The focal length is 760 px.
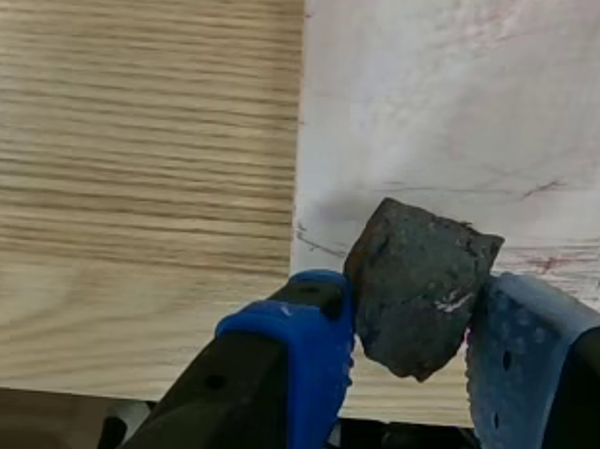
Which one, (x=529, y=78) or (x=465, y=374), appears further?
(x=465, y=374)

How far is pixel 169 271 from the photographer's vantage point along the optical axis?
0.140 metres

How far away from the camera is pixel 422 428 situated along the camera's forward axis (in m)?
0.410

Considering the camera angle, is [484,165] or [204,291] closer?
[484,165]

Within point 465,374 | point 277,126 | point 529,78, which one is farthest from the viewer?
point 465,374

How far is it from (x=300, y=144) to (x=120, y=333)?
6.2 cm

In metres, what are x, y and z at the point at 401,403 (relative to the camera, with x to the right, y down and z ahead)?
(0.021, 0.038, 0.156)

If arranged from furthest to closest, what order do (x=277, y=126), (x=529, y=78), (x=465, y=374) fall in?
(x=465, y=374) > (x=277, y=126) > (x=529, y=78)

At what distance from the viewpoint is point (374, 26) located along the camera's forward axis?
0.331 ft

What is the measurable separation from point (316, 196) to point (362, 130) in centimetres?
1.3

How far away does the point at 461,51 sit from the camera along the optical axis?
10.2 cm

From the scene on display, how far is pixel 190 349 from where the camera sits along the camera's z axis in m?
0.151

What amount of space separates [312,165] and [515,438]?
0.054m

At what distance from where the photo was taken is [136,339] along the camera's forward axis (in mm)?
150

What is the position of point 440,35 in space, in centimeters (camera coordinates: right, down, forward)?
(1.8, -2.4, 10.1)

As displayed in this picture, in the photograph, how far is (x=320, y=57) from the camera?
0.104 m

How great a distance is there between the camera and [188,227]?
13.5 cm

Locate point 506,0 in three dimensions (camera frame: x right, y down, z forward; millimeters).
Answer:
(26, -28, 98)

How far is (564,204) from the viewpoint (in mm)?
113

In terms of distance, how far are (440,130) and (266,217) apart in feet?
0.123

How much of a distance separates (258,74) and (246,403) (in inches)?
2.02

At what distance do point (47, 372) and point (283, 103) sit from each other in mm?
78
